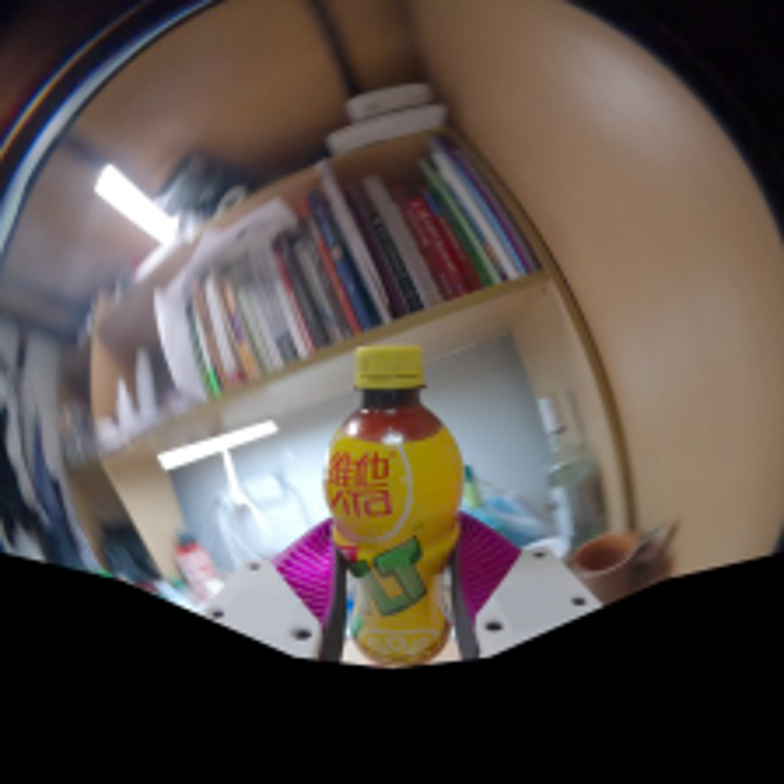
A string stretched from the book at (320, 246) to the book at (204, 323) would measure 0.254 m.
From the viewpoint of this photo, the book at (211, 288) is 0.460 m away.
